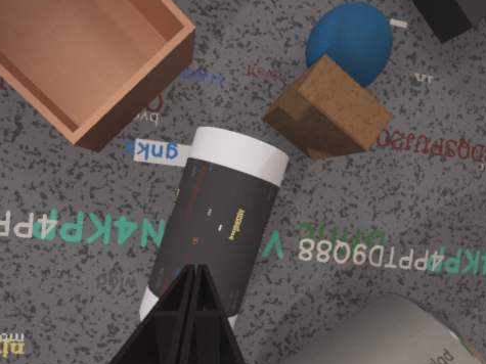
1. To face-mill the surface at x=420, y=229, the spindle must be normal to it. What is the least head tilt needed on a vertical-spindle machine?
about 0°
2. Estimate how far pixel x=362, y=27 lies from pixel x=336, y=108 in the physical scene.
about 2 inches
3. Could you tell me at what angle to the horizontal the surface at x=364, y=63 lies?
about 38°
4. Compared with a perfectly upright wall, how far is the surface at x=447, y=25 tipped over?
about 0°
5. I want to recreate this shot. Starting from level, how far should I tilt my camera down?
about 78°
